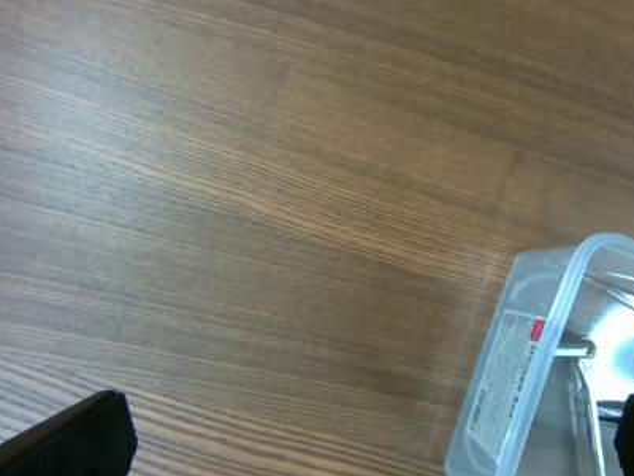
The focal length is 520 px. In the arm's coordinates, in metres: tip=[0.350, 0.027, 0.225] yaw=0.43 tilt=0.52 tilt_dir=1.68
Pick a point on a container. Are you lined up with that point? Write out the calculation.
Container: pixel (553, 295)
Spot straight below the gripper: (311, 301)
Error right in the image ≈ 0.118 m
Error up in the image ≈ 0.011 m
Image right, in the arm's axes = (cos(yaw), sin(yaw)) = (cos(0.43), sin(0.43)) = (0.909, 0.417)
Image up, in the arm's axes = (-sin(yaw), cos(yaw)) = (-0.417, 0.909)
Move = error right × image right + error up × image up = 0.118 × (0.909, 0.417) + 0.011 × (-0.417, 0.909) = (0.103, 0.059) m
Target = tip + move = (0.350, 0.027) + (0.103, 0.059) = (0.453, 0.086) m
Length of the move = √(0.103² + 0.059²) = 0.119 m
Lined up (within 0.02 m)? 0.119 ≥ 0.02, so no
